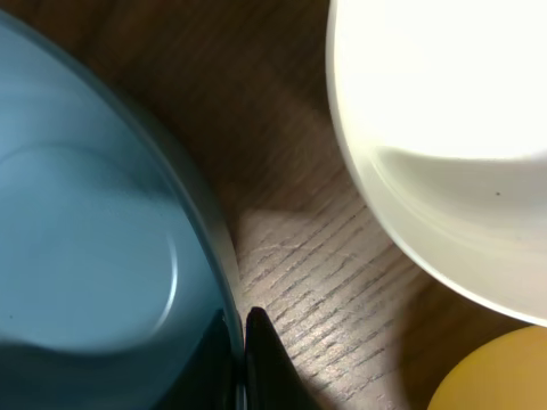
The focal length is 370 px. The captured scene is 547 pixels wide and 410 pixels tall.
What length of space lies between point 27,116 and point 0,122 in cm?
1.1

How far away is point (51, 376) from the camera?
5.43 inches

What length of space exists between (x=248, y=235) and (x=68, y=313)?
0.079 meters

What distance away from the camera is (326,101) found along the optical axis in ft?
0.401

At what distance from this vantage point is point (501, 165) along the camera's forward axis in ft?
0.403

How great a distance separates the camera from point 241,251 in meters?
0.136

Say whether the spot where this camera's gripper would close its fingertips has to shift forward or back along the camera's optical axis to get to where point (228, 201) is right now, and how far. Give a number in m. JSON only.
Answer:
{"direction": "forward", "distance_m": 0.037}

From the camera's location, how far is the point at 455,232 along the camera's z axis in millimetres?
116

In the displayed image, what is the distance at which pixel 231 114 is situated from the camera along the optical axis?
0.125 m

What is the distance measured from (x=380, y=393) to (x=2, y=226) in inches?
6.25

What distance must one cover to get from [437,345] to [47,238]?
0.150 meters

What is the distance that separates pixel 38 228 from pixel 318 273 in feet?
0.350

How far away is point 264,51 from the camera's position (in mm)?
120

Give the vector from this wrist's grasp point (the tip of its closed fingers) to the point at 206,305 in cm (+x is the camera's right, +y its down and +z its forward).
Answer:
(-1.4, 0.1, 3.6)

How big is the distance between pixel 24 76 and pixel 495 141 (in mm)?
150

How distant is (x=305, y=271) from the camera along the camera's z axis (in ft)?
0.446

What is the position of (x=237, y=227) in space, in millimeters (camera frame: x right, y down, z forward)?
(-13, 8, 134)

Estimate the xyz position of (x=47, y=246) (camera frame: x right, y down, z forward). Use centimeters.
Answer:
(-8.7, 1.6, 13.3)

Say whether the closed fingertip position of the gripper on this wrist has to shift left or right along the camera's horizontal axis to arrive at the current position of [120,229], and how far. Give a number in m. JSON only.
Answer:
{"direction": "left", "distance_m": 0.046}

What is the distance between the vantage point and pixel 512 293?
3.69 inches

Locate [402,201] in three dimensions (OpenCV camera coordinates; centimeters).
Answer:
(3.9, -0.1, 11.8)

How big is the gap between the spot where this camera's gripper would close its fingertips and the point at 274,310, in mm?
47
